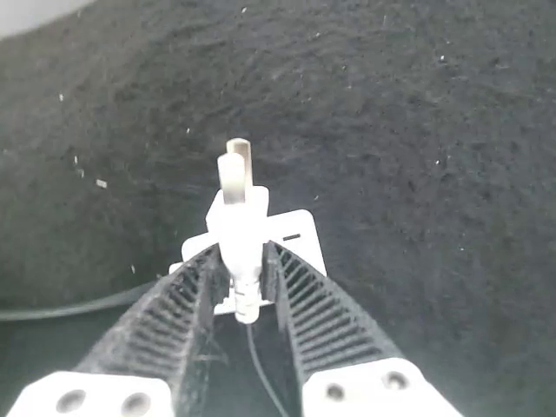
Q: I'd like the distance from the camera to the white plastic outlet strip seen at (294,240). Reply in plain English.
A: The depth at the white plastic outlet strip seen at (294,240) is 5.6 inches.
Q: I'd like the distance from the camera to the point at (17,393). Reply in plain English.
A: The depth at the point at (17,393) is 6.0 inches.
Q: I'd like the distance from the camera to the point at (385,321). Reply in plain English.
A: The depth at the point at (385,321) is 6.3 inches.
